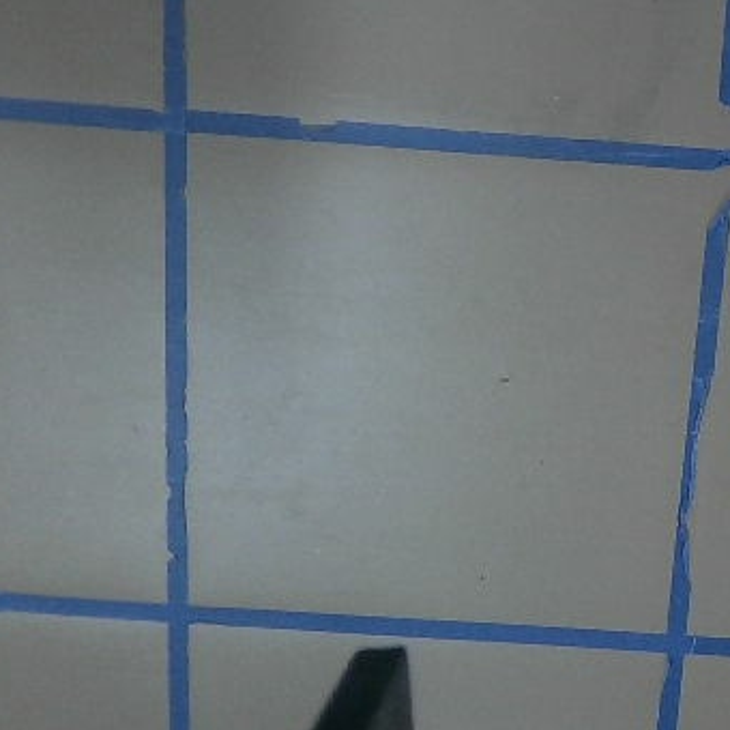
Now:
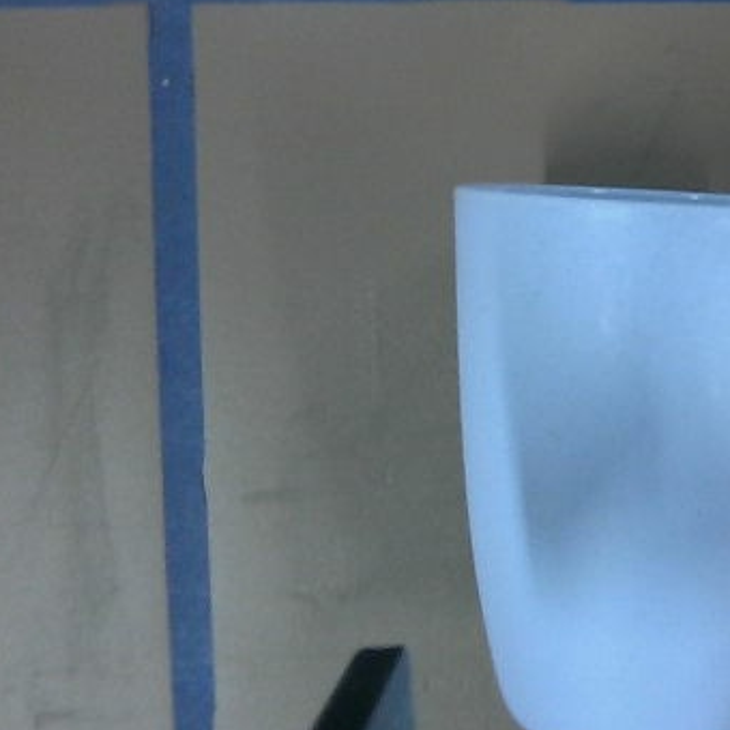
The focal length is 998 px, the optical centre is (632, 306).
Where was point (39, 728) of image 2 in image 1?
[653, 1]
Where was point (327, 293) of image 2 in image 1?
out of view
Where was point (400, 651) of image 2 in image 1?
on the gripper
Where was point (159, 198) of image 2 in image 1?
out of view
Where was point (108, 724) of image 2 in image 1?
[689, 3]
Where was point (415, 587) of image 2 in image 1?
out of view
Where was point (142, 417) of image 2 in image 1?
out of view
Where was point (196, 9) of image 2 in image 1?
out of view
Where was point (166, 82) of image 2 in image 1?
out of view
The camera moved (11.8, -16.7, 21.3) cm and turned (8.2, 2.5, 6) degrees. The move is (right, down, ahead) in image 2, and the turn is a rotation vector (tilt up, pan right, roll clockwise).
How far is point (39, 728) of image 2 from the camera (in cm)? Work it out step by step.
Match in image 1: (653, 1)
Lens distortion: small
With the camera's turn undone = (653, 1) rotated by (-8.2, -2.5, -6) degrees = (586, 153)
Parallax in y = 153 - 728 = -575 px
Pixels from centre = 153 - 306 = -153 px
Depth = (focal length * move down - pixels from centre * move ahead) / parallax = (998 * (-16.7) - (-153) * 21.3) / (-575) = (-16666.6 - (-3258.9)) / (-575) = -13407.7 / (-575) = 23.3 cm
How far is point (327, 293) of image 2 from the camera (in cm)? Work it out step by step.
Match in image 1: out of view, so can't triangulate
Estimated depth ~ 23.1 cm
